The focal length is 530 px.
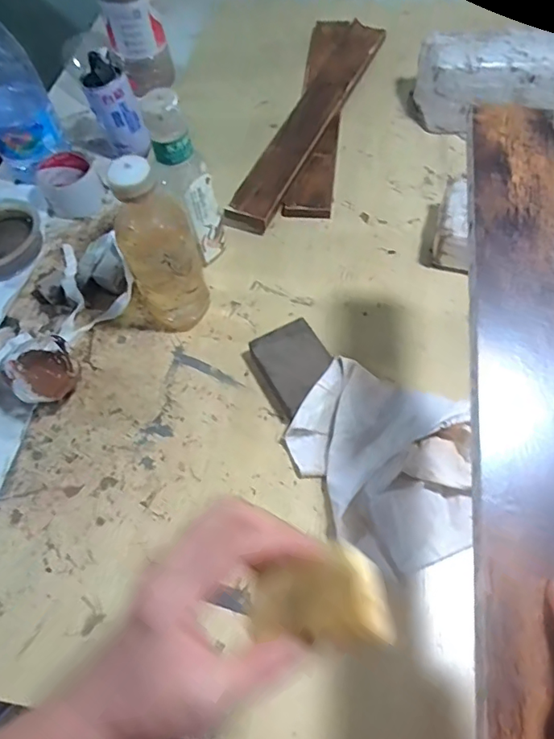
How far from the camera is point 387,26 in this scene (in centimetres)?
93.2

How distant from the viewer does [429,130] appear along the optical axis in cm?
77.2

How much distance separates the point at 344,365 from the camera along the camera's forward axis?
1.769ft

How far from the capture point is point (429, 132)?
77.5 cm

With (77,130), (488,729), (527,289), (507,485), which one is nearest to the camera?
(488,729)

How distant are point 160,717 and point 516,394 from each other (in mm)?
248

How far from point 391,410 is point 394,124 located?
49.8cm

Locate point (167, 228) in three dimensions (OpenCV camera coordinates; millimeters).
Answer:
(-103, -133, 500)

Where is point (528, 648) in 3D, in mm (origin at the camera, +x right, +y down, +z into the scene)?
(123, 136, 259)

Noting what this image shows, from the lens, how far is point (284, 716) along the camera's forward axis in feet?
1.368

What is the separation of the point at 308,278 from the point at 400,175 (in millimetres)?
221

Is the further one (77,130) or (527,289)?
(77,130)

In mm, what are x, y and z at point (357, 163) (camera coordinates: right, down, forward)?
(114, -293, 755)

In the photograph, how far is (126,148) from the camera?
78.0cm

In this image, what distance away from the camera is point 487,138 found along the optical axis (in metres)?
0.380

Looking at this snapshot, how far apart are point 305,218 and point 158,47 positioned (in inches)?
16.24

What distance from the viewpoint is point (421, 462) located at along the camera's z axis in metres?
0.489

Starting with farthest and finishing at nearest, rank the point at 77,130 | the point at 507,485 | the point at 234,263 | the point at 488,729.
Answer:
the point at 77,130
the point at 234,263
the point at 507,485
the point at 488,729

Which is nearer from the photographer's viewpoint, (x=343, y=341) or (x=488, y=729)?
(x=488, y=729)

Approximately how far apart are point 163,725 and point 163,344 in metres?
0.427

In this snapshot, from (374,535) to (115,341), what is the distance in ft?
1.186

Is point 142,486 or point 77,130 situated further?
point 77,130

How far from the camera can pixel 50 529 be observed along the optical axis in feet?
1.668
